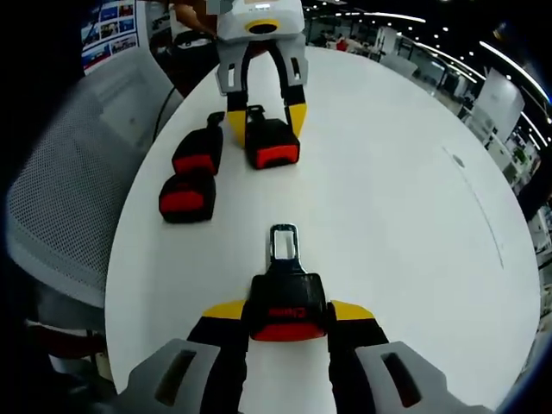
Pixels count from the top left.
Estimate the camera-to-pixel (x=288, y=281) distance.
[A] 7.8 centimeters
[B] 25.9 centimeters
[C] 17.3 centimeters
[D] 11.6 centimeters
D
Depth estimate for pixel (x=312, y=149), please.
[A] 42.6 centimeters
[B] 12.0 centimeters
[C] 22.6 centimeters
C
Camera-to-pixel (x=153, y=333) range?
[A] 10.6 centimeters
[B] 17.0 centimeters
A
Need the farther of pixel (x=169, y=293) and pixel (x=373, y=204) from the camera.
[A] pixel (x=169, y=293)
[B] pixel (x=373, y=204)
B
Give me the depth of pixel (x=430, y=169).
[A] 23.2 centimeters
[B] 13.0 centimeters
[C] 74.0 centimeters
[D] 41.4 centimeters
A
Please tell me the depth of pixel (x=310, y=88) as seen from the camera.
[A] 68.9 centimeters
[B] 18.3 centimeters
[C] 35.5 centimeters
C
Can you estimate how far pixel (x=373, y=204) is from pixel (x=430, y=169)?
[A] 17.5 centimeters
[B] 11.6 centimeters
A
